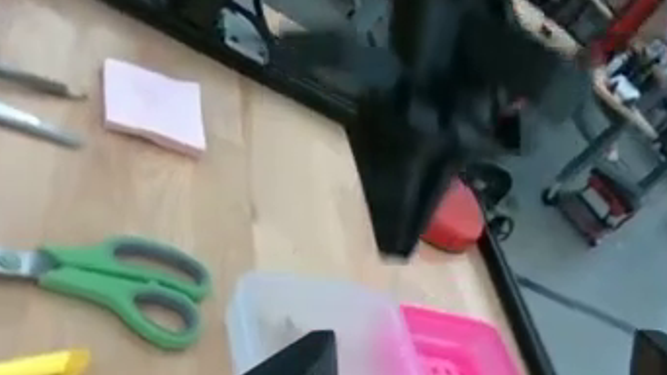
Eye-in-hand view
Input: How far away does the point at (391, 315) sit from the point where this was shot?
Output: 462mm
Input: Find the depth of the point at (242, 94).
Output: 623mm
Input: If you stretched a string from the point at (143, 73) straight to the point at (391, 315), how long would it be?
Output: 274mm
Input: The point at (320, 98): more than 2000mm from the lens or not?
Output: Nope
Input: From the camera, how far is the point at (552, 219)?
Output: 3466mm
